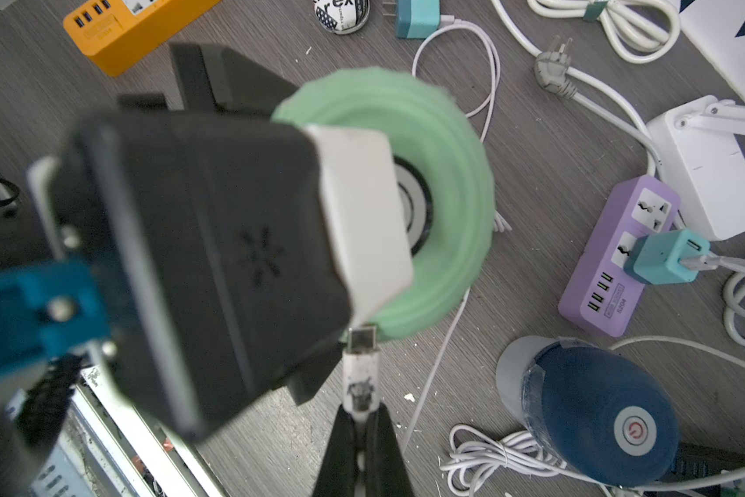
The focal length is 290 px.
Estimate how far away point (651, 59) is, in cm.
33.0
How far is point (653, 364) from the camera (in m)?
0.311
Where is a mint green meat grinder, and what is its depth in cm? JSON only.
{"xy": [453, 174], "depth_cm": 8.3}
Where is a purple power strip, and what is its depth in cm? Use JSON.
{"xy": [617, 258], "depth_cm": 29.4}
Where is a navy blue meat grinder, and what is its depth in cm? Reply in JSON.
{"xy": [599, 412], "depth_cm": 19.8}
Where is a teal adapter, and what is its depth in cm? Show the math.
Position in the image: (667, 258)
Opposite edges: (665, 232), (668, 284)
Size in pixels = sqrt((668 - 665)**2 + (284 - 232)**2) = 52 px
Real size ~ 4.4 cm
Depth = focal length * real size / size in pixels = 290 * 4.4 / 52 = 24.5 cm
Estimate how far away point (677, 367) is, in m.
0.311
